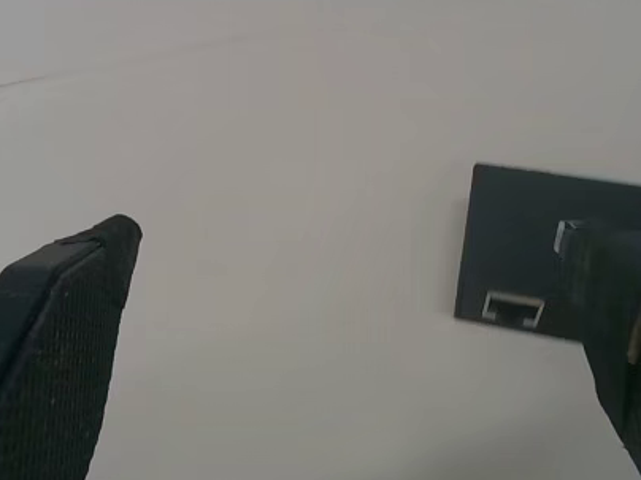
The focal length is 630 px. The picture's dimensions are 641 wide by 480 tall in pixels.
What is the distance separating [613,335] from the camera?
8.6 centimetres

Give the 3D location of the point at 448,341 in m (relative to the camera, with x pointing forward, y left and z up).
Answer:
(0.173, -0.034, -0.027)

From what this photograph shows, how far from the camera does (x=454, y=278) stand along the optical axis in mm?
190

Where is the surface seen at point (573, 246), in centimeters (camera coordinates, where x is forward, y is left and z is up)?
(9.9, -3.9, -0.1)

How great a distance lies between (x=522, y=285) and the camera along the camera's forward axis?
16.8 centimetres

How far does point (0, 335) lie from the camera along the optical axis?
0.06 metres

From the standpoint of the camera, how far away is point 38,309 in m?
0.07

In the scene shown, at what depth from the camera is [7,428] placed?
0.06 meters

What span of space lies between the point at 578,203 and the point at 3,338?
0.538ft

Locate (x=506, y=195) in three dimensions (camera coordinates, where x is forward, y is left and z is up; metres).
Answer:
(0.188, -0.055, 0.013)

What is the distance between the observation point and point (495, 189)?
0.19 meters

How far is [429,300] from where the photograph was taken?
7.26 inches

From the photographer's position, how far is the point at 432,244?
0.20 m
